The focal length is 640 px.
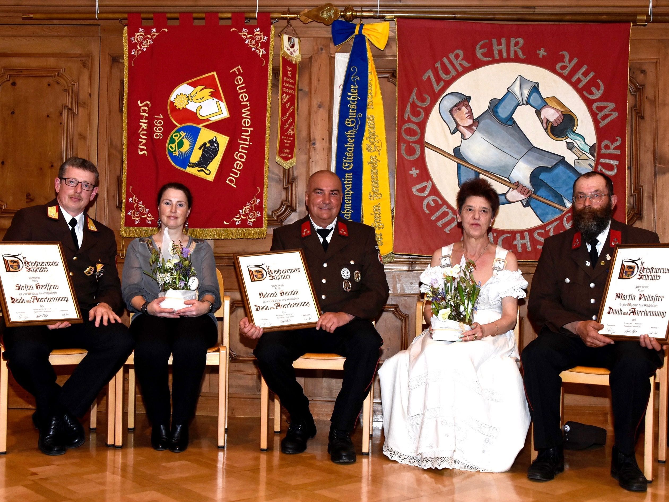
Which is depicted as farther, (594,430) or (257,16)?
(257,16)

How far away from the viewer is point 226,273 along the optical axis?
4.76m

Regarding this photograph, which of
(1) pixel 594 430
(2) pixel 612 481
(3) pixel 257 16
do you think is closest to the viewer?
(2) pixel 612 481

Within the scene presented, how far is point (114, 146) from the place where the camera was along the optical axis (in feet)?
15.9

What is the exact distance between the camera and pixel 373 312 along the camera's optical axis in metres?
3.86

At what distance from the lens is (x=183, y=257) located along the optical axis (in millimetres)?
3689

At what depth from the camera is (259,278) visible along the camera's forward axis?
3.65 m

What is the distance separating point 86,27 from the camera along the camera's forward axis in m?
4.84

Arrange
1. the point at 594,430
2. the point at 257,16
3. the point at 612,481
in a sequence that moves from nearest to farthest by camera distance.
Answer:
the point at 612,481 → the point at 594,430 → the point at 257,16

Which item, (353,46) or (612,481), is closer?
(612,481)

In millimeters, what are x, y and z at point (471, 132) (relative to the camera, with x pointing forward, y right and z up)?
(4617, 983, 853)

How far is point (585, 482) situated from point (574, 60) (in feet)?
9.49

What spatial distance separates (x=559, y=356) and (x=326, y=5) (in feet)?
9.53

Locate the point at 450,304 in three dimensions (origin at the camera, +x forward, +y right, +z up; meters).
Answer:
(3.44, 0.62, -0.29)

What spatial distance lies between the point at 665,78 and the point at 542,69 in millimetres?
878

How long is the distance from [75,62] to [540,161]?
3.53 m

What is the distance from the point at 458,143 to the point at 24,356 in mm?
3116

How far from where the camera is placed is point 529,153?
458 centimetres

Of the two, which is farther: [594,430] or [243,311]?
[243,311]

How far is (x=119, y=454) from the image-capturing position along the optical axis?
3.51m

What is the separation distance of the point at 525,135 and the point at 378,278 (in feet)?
5.21

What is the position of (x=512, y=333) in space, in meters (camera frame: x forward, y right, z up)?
(3.82, 1.06, -0.49)

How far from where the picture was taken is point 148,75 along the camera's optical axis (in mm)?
4719
